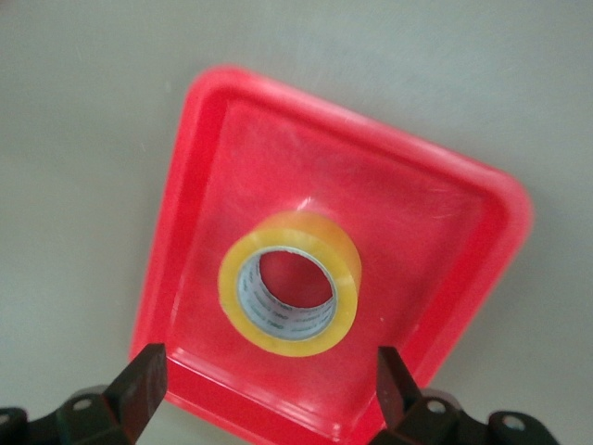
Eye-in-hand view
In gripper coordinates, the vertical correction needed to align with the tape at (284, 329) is 0.045 meters down.
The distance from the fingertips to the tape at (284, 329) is 0.142 meters.
